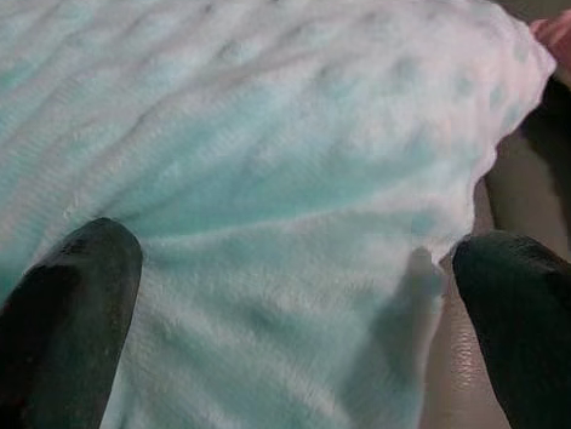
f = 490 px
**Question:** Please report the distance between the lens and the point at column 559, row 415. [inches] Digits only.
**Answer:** 2.9

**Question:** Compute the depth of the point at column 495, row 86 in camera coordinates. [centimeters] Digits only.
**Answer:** 15.3

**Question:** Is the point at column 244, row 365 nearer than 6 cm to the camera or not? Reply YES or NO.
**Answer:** NO

